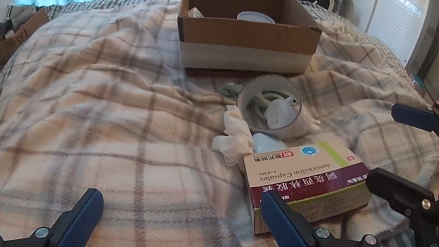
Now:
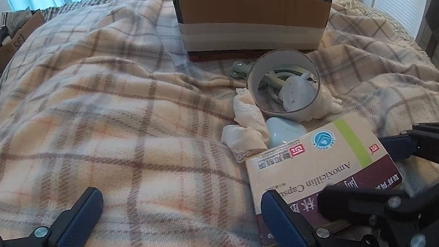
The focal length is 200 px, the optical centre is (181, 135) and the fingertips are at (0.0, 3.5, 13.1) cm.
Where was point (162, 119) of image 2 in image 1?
[160, 127]
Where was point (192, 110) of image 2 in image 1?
[187, 121]
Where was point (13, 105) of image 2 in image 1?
[20, 102]
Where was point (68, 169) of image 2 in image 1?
[78, 165]
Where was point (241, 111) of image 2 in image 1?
[231, 124]
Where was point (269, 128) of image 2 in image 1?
[254, 141]
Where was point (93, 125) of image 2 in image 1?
[100, 129]
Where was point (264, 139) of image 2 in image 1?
[251, 147]
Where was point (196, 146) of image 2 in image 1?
[188, 152]
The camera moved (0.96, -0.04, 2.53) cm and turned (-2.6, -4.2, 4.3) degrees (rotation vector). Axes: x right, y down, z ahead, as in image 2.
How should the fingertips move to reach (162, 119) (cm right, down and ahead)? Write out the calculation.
Match in image 1: (160, 127)
Lens distortion: small
Without the rotation = (160, 127) rotated by (2.6, 4.2, -4.3) degrees = (174, 119)
Shift in x = 174 - 162 = 12 px
Pixels from centre = 174 - 181 = -7 px
Depth = (focal length * move right - pixels from centre * move ahead) / shift = (200 * 0.96 - (-7) * 2.53) / 12 = (192 - (-17.71)) / 12 = 209.71 / 12 = 17.5 cm
Right of the camera = (x - centre x) * depth / focal length = (162 - 181) * 17.5 / 200 = -1.7 cm
Down from the camera = (y - centre y) * depth / focal length = (119 - 135) * 17.5 / 200 = -1.4 cm
Offset = (right, down, depth) - fingertips = (-1.7, -1.4, 17.5) - (0.0, 3.5, 13.1) = (-1.7, -4.9, 4.4) cm
Is that point where the fingertips would close? no
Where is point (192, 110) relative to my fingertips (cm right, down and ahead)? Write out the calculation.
Match in image 1: (187, 121)
Lens distortion: small
Without the rotation = (187, 121) rotated by (2.6, 4.2, -4.3) degrees = (200, 111)
Shift in x = 200 - 192 = 8 px, too small to triangulate
Depth by eye ≈ 19.9 cm
Right of the camera = (x - centre x) * depth / focal length = (192 - 181) * 19.9 / 200 = 1.1 cm
Down from the camera = (y - centre y) * depth / focal length = (110 - 135) * 19.9 / 200 = -2.5 cm
Offset = (right, down, depth) - fingertips = (1.1, -2.5, 19.9) - (0.0, 3.5, 13.1) = (1.1, -6.0, 6.8) cm
Is that point where the fingertips would close? no
